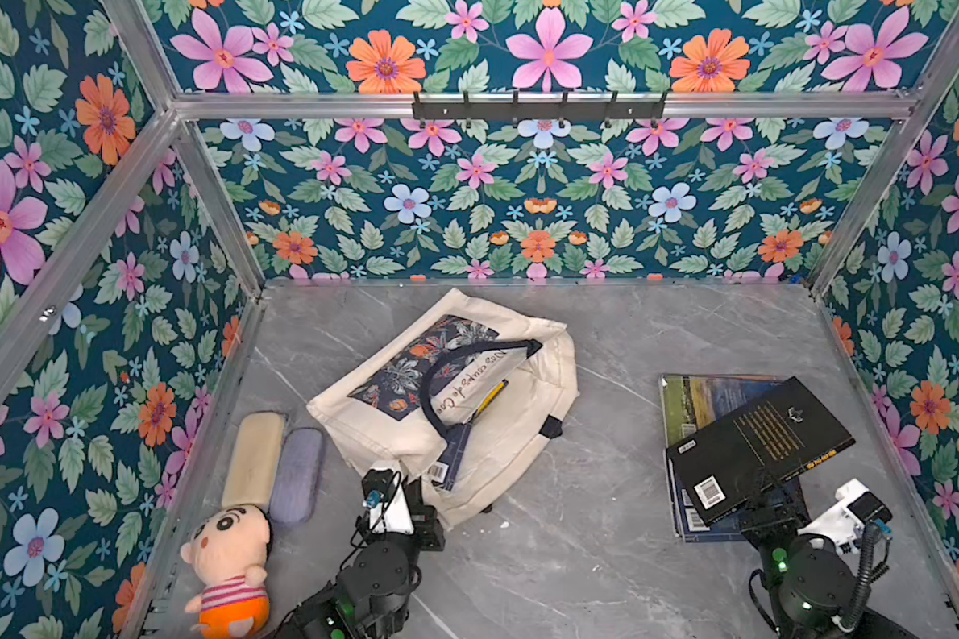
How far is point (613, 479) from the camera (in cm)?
94.5
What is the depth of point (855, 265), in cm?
115.5
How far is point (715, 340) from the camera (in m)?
1.130
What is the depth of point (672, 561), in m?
0.873
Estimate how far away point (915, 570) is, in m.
0.866
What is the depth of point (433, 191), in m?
1.096
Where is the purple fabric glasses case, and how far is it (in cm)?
(300, 454), 94.7 cm
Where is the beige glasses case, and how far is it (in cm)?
(251, 473), 91.3 cm
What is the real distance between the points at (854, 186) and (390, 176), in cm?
85.5
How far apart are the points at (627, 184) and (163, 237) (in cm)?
80.2
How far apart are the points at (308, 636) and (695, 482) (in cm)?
50.8
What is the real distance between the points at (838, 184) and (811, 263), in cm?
20.2
